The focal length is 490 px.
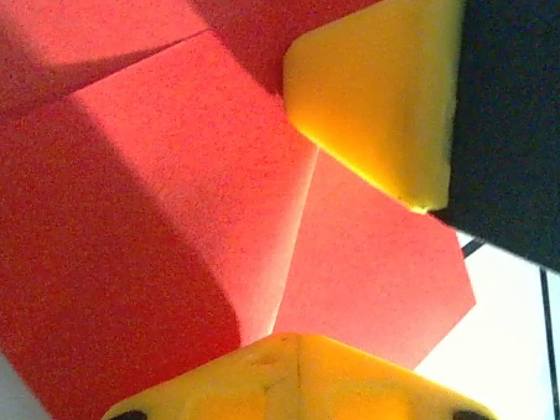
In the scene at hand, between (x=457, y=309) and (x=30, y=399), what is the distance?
0.11 m

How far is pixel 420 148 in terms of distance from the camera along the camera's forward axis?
0.07 meters

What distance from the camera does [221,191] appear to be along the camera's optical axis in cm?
9.2

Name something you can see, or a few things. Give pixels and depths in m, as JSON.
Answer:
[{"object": "paper", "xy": [138, 190], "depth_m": 0.083}]

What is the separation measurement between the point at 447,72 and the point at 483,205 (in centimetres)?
1.9

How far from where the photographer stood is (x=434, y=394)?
0.229 feet

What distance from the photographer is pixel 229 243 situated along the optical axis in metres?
0.10

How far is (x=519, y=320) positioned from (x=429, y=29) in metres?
0.13

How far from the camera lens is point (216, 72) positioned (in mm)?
87

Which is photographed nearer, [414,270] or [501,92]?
[501,92]

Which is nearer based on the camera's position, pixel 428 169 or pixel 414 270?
pixel 428 169

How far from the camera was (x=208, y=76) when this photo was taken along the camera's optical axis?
0.283ft

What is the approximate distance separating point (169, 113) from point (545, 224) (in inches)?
2.40

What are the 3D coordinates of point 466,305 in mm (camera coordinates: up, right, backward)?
(-27, 54, -142)

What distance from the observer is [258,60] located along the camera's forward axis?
91 millimetres

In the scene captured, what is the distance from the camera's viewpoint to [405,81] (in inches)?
2.66

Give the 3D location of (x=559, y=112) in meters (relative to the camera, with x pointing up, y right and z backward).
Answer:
(0.012, 0.035, -0.060)
